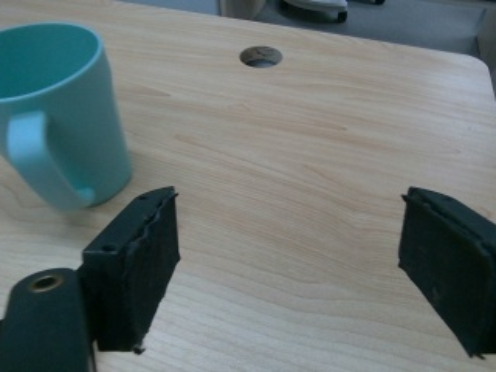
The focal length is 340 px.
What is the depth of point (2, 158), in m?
0.277
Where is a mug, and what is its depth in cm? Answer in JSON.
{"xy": [41, 109], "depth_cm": 17.3}
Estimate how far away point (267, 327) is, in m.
0.194
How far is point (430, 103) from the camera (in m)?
0.331
